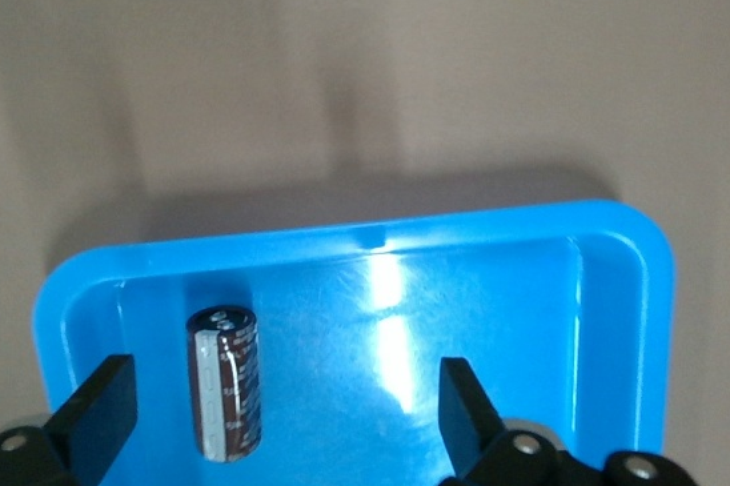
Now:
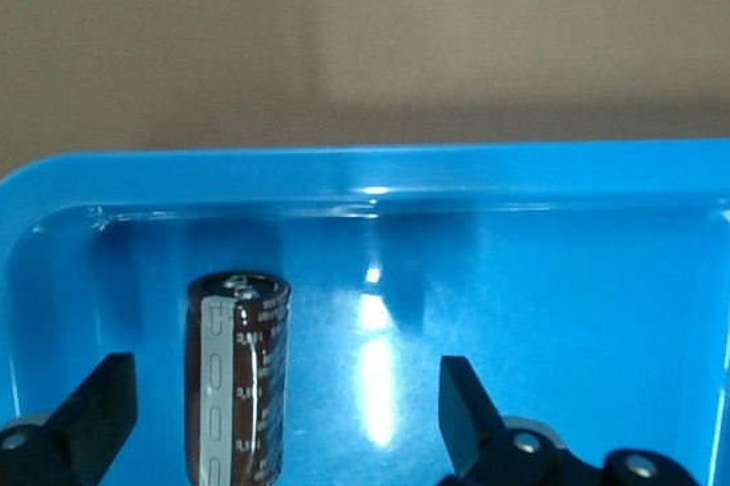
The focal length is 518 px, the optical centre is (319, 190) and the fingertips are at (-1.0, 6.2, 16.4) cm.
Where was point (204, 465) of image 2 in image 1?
[207, 439]
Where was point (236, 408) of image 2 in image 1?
[224, 401]
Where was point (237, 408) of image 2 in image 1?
[225, 401]
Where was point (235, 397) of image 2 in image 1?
[223, 394]
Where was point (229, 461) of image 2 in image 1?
[223, 436]
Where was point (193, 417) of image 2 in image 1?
[197, 409]
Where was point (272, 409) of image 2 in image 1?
[249, 400]
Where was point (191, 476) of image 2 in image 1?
[199, 447]
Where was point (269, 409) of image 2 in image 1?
[247, 400]
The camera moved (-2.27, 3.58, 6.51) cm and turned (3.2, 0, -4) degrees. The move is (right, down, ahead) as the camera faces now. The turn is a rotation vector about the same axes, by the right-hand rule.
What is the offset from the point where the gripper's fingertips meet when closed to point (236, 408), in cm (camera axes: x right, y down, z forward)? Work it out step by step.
Match in image 1: (224, 401)
Lens distortion: small
Corrected for the turn = (224, 401) rotated by (-3.2, 0, 4) degrees = (206, 428)
Parallax in x = 206 - 236 = -30 px
Pixels from centre = 206 - 319 = -113 px
Depth = (focal length * move right - pixels from centre * move ahead) / parallax = (518 * (-2.27) - (-113) * 6.51) / (-30) = (-1175.86 - (-735.63)) / (-30) = -440.23 / (-30) = 14.7 cm
Right of the camera = (x - centre x) * depth / focal length = (236 - 319) * 14.7 / 518 = -2.4 cm
Down from the camera = (y - centre y) * depth / focal length = (408 - 190) * 14.7 / 518 = 6.2 cm
Offset = (right, down, depth) - fingertips = (-2.4, 6.2, 14.7) - (-1.0, 6.2, 16.4) = (-1.4, 0.0, -1.7) cm
Is that point where the fingertips would close? yes
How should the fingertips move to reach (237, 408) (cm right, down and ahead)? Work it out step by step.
Match in image 1: (225, 401)
Lens distortion: small
Corrected for the turn = (225, 401) rotated by (-3.2, 0, 4) degrees = (207, 428)
Parallax in x = 207 - 237 = -30 px
Pixels from centre = 207 - 319 = -112 px
Depth = (focal length * move right - pixels from centre * move ahead) / parallax = (518 * (-2.27) - (-112) * 6.51) / (-30) = (-1175.86 - (-729.12)) / (-30) = -446.74 / (-30) = 14.9 cm
Right of the camera = (x - centre x) * depth / focal length = (237 - 319) * 14.9 / 518 = -2.4 cm
Down from the camera = (y - centre y) * depth / focal length = (408 - 190) * 14.9 / 518 = 6.3 cm
Offset = (right, down, depth) - fingertips = (-2.4, 6.3, 14.9) - (-1.0, 6.2, 16.4) = (-1.4, 0.1, -1.5) cm
Is that point where the fingertips would close? yes
